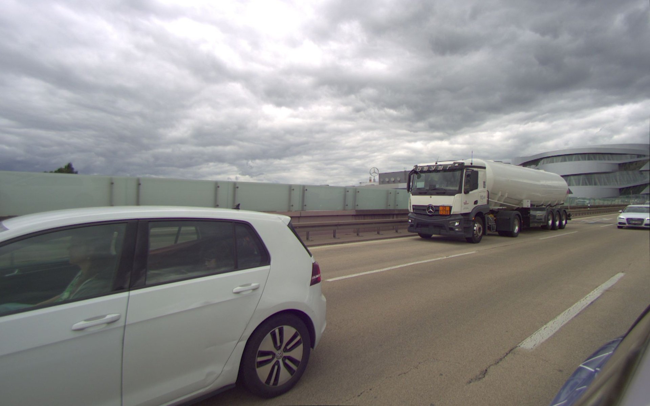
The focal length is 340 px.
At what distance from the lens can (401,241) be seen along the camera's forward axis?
12605mm

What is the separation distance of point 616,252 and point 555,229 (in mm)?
9089

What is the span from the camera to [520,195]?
15.8 m

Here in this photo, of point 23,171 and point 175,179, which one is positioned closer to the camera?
point 23,171

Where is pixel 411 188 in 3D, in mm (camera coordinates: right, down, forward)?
(3773, -440, 13955)

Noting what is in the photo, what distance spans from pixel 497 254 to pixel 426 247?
2.05 metres

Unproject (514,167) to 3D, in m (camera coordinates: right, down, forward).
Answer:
(8.97, -1.42, 15.56)

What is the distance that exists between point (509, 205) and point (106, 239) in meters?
15.3

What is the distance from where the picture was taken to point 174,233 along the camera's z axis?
8.10 ft

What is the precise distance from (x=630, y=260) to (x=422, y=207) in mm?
6122

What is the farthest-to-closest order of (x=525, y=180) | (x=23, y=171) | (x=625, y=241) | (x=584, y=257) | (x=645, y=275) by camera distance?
1. (x=525, y=180)
2. (x=625, y=241)
3. (x=584, y=257)
4. (x=23, y=171)
5. (x=645, y=275)

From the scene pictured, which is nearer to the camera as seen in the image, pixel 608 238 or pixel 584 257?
pixel 584 257

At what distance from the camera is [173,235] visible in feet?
8.27

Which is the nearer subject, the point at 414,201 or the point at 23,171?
the point at 23,171

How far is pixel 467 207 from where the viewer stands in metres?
12.1

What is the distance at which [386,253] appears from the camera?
31.2 feet

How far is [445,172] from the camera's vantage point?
1391 centimetres

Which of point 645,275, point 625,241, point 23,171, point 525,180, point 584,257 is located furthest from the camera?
point 525,180

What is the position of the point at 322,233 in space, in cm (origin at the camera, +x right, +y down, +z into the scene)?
(6, 140, 1398)

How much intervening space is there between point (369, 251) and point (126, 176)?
7.17m

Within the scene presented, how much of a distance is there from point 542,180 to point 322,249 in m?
13.3

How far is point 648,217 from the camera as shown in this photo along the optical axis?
1932 centimetres

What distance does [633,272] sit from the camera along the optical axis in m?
7.19
